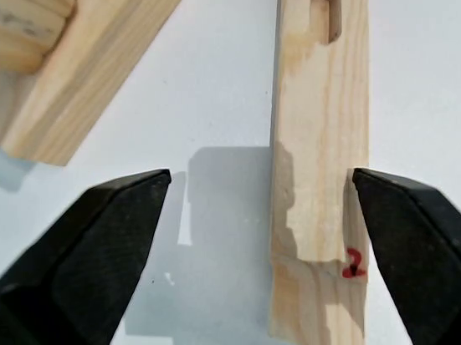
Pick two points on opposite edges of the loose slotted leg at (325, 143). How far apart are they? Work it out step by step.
True size ≈ 3.9 cm
Edges: (272, 143), (368, 144)
Size in the image = √((368 − 272)² + (144 − 143)²) = 96 px
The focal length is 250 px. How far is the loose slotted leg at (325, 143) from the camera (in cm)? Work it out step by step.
Depth = focal length × true size / size in the image = 250 × 3.9 / 96 = 10.2 cm
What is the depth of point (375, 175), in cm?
8.3
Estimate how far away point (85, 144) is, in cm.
12.5
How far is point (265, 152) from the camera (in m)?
0.120
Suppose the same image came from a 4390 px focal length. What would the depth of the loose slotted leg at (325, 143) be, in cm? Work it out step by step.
Depth = focal length × true size / size in the image = 4390 × 3.9 / 96 = 178.3 cm
